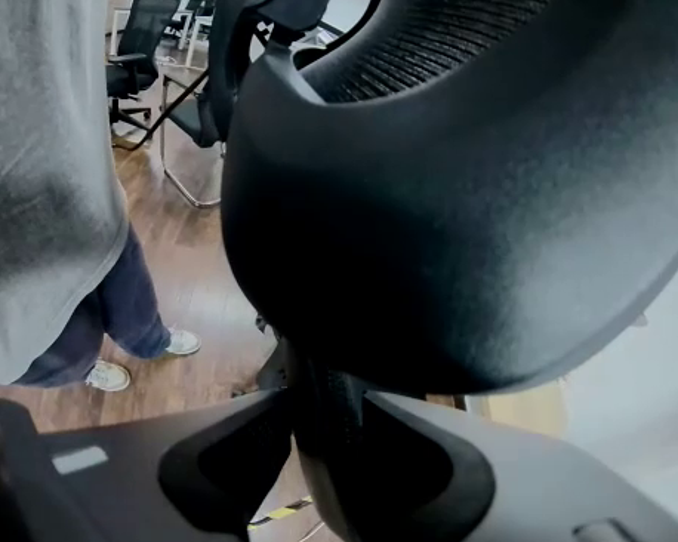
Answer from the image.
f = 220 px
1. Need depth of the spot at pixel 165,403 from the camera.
Depth: 59.5 centimeters.
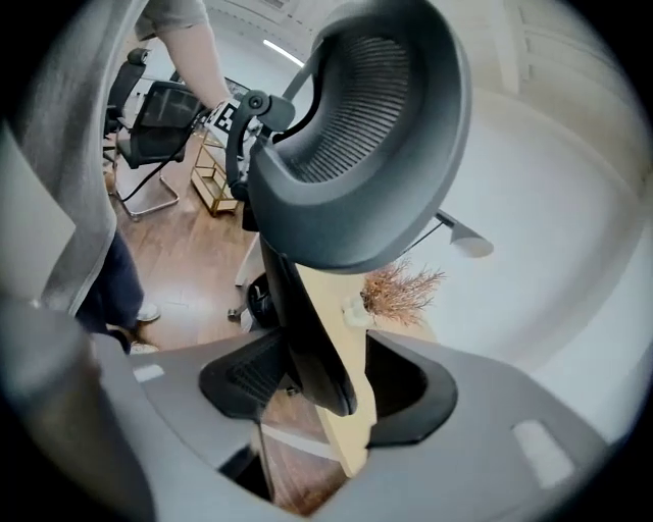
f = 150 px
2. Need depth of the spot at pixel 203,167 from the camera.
Depth: 124.8 centimeters.
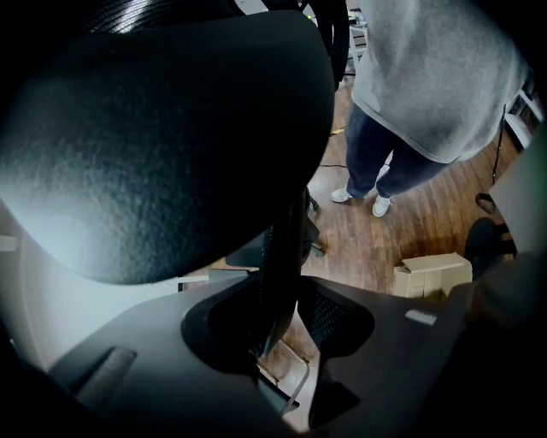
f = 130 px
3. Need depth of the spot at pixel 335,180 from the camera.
Depth: 94.4 centimeters.
